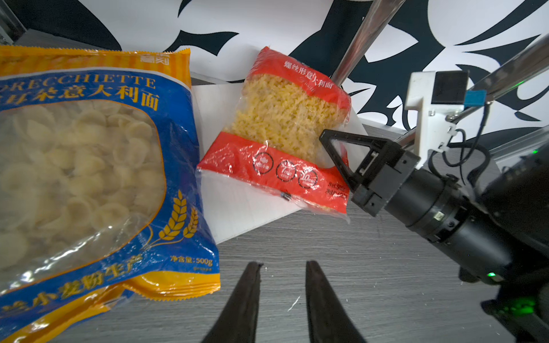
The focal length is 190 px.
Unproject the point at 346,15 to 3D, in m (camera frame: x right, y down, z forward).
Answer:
(0.109, -0.229, 0.313)

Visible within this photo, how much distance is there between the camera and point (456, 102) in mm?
170

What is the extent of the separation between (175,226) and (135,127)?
0.092 meters

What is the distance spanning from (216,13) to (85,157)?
0.875ft

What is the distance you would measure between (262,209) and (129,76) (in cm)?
18.8

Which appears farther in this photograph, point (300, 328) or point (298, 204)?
point (300, 328)

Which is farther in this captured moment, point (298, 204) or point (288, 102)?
point (288, 102)

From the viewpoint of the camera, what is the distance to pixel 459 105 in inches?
6.67

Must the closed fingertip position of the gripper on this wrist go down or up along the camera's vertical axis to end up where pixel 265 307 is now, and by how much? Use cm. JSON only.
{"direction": "down", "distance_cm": 12.1}

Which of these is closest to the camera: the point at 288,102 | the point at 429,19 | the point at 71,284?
the point at 71,284

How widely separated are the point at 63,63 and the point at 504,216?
0.399 m

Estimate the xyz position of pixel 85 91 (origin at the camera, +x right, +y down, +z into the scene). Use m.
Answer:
(-0.169, -0.060, 0.167)

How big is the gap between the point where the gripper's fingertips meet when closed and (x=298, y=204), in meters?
0.123

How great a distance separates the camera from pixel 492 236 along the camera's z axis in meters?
0.160

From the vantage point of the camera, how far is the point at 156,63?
0.212 metres

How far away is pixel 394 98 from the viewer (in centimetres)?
45.6

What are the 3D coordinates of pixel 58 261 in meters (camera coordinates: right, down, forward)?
(-0.136, 0.055, 0.117)

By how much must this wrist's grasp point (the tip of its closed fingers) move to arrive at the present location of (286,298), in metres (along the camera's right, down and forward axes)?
(0.009, 0.118, 0.162)

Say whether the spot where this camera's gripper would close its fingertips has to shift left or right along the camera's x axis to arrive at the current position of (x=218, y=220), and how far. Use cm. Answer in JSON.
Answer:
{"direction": "left", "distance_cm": 6.6}

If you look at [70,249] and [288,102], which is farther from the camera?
[288,102]

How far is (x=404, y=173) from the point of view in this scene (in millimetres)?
168

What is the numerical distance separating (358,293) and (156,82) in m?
0.372

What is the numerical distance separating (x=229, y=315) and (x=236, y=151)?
158 mm

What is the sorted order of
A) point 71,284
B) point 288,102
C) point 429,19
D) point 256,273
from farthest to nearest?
point 429,19 → point 288,102 → point 71,284 → point 256,273

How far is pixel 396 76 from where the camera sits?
40.5 cm

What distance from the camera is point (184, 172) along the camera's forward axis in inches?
7.14

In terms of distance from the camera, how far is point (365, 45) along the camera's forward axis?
0.917 ft
